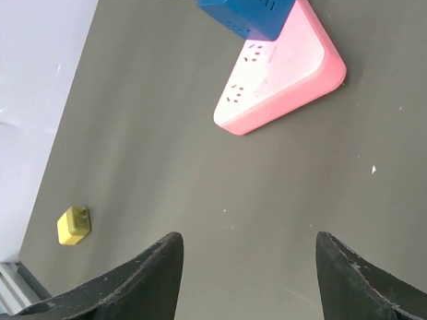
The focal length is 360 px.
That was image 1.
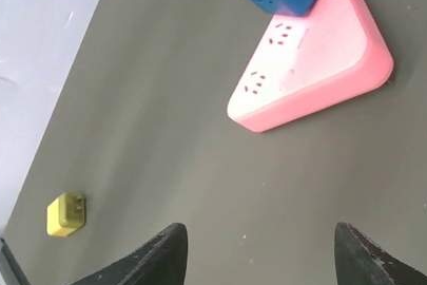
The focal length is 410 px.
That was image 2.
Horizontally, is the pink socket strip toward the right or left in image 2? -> right
